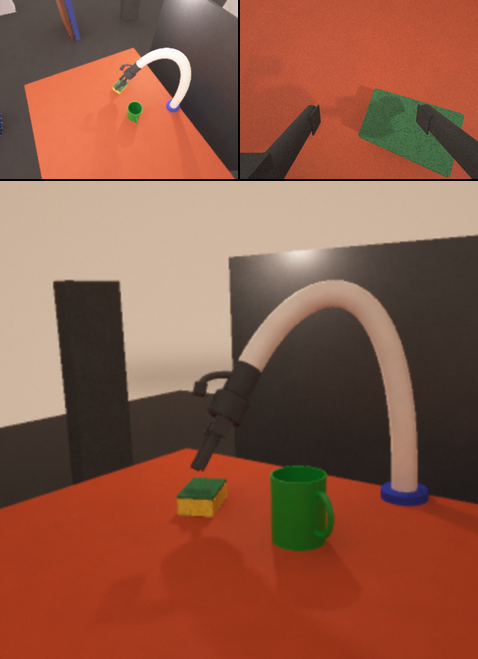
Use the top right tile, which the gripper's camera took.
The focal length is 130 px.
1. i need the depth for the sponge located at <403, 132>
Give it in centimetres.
Approx. 15.9 cm
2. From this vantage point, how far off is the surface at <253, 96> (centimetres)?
Approx. 30.4 cm
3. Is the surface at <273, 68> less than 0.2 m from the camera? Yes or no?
No
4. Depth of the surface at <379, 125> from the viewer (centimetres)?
Approx. 16.9 cm
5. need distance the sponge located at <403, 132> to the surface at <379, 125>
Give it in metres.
Approx. 0.030 m
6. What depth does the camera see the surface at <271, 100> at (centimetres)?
Approx. 28.5 cm
